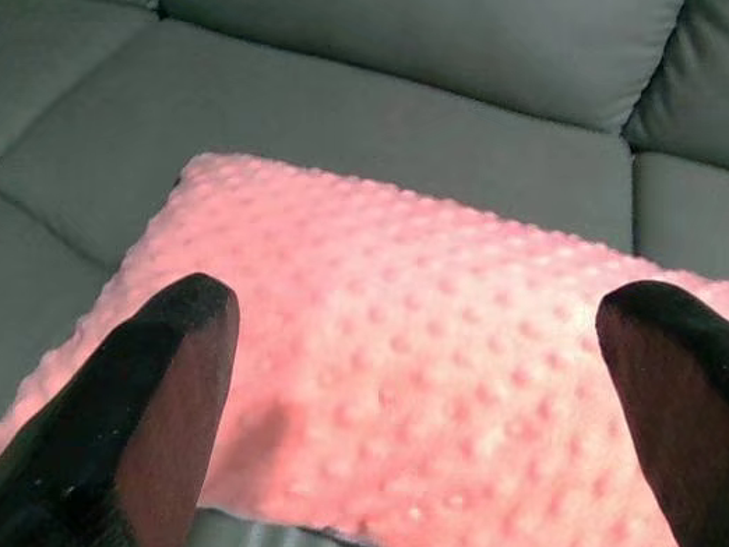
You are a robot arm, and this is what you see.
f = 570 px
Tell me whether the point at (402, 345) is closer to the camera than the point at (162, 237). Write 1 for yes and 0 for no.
1
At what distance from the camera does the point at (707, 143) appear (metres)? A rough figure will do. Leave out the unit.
0.53
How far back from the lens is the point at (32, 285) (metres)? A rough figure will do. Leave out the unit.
0.39
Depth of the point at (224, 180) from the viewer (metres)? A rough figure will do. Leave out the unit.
0.36
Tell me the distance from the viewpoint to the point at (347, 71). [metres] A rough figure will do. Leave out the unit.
0.55
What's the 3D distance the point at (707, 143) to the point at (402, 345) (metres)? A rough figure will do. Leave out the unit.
0.43
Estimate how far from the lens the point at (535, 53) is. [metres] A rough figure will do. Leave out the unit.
0.51
